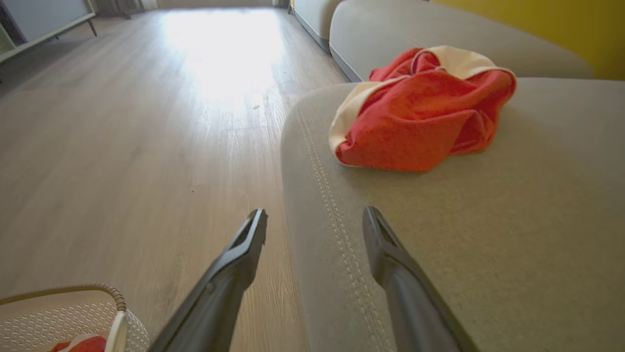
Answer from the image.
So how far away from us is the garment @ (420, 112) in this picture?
237 mm
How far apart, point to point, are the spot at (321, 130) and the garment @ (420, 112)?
133 mm
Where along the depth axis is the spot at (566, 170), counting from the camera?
251 mm
